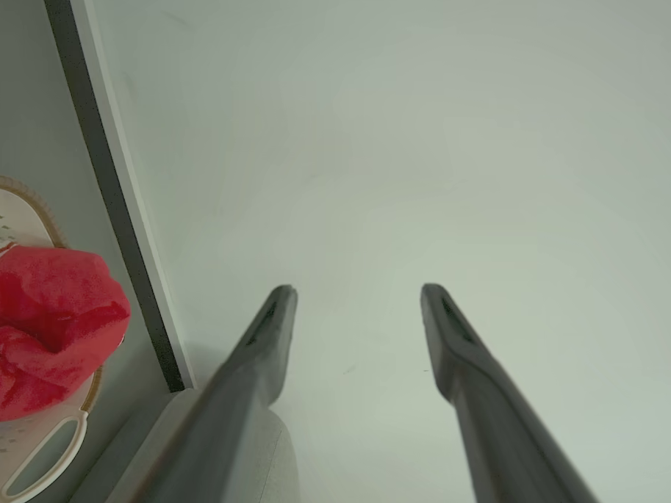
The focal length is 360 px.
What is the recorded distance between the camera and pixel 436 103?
1.652 ft

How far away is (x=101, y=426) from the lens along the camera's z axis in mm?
652

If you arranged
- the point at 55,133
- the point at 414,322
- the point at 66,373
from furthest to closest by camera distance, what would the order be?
the point at 414,322 → the point at 55,133 → the point at 66,373

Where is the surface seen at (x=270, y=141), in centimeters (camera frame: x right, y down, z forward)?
(-9.8, -16.8, 56.0)

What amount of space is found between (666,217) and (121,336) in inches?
30.65

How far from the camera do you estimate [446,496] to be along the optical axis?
0.961m

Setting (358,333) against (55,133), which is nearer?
(55,133)

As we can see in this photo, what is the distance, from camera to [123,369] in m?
0.709

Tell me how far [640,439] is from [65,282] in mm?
1118

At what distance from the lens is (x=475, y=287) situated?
633 millimetres

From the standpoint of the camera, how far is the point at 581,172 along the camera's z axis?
51.6cm

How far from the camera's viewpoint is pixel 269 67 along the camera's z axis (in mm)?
512

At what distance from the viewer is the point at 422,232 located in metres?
0.597

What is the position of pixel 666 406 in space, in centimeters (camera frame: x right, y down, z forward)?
(69.8, 32.7, 69.1)

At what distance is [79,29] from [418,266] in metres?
0.617

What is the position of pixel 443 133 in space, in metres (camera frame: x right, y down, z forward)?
(0.157, -0.172, 0.521)

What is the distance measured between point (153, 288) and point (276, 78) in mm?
463

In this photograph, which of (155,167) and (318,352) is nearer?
(155,167)

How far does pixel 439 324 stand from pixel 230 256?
2.039 feet

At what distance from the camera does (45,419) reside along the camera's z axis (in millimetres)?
408

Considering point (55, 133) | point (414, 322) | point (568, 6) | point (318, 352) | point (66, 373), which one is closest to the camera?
point (66, 373)

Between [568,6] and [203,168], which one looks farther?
[203,168]

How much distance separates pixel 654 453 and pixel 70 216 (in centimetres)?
129.5
